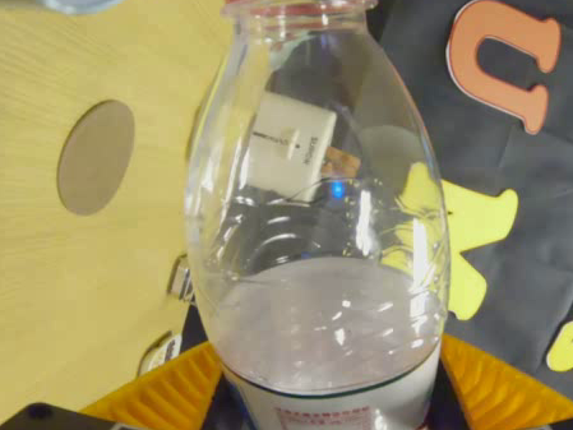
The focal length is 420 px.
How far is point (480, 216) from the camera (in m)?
0.89
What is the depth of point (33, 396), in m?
0.27
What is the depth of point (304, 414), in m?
0.09
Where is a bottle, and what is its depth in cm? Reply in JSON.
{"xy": [317, 208], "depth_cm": 8.2}
